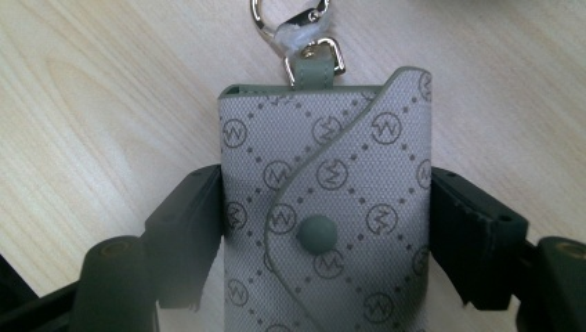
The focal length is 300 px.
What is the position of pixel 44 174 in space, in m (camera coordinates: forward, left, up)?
(0.117, 0.097, -0.004)

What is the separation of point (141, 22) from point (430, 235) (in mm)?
120

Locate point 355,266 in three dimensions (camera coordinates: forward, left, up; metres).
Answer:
(0.071, -0.015, -0.024)

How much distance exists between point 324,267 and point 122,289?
1.65 inches

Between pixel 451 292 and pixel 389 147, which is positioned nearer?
pixel 389 147

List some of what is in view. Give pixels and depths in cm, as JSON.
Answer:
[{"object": "grey pouch", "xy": [325, 208], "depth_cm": 8.0}]

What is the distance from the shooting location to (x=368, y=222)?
0.081 metres

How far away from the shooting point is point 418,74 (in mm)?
79

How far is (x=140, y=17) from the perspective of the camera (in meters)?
0.108

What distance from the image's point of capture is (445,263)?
0.253 ft

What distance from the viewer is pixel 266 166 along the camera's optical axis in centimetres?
8.5

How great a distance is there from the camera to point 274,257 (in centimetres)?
7.8

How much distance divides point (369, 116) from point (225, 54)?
0.193 feet

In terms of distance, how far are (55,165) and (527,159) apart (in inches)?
6.76

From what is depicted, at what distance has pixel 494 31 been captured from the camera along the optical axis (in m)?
0.097

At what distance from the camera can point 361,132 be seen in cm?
7.8

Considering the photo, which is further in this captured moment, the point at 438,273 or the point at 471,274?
the point at 438,273
